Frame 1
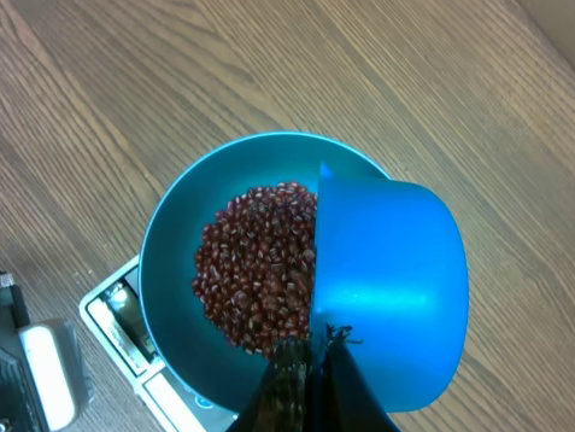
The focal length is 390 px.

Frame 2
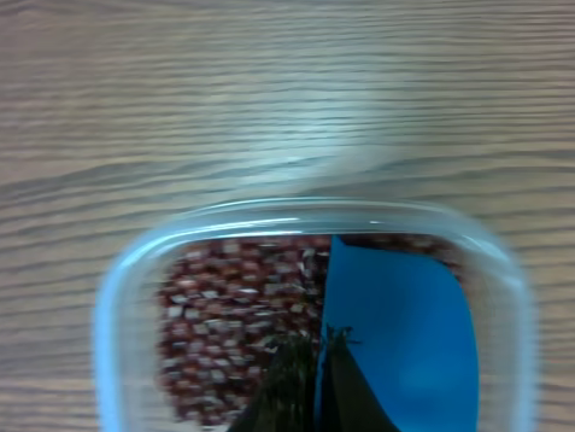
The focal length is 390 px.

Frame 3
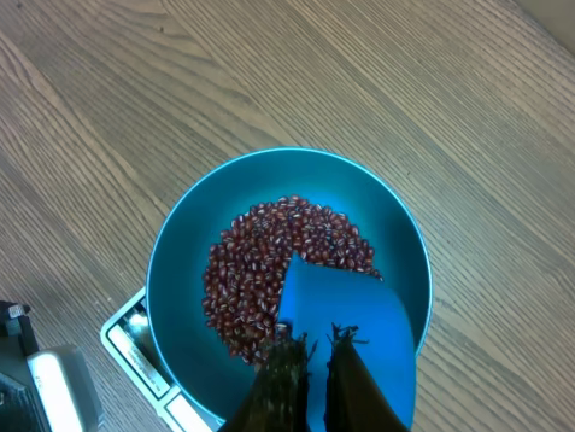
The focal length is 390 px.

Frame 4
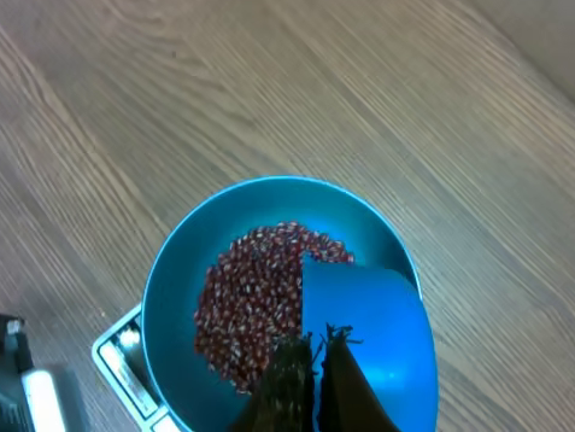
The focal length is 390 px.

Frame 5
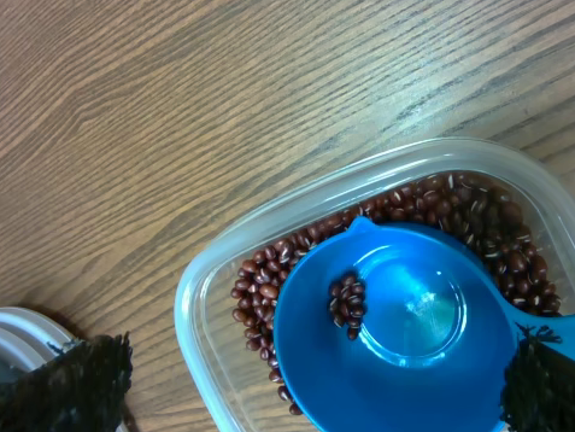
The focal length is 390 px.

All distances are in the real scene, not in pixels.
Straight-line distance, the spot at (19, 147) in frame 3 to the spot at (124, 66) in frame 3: 11.6 centimetres.
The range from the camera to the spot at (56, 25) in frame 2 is 21.6 centimetres.
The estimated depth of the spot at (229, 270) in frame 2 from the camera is 17.8 centimetres.
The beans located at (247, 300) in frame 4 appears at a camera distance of 28.5 centimetres.
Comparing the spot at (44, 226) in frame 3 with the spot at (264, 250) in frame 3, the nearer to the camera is the spot at (264, 250) in frame 3.
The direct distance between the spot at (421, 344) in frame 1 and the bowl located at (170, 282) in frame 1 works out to 19.2 centimetres.
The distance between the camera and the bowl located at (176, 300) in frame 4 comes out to 26.9 centimetres.
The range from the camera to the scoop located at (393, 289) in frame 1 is 9.9 centimetres.
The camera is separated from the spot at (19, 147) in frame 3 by 36.5 centimetres.
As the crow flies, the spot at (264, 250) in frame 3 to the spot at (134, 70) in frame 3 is 21.7 centimetres.
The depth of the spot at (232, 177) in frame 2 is 21.2 centimetres.
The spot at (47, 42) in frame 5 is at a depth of 26.6 centimetres.
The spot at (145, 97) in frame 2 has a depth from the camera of 21.4 centimetres.
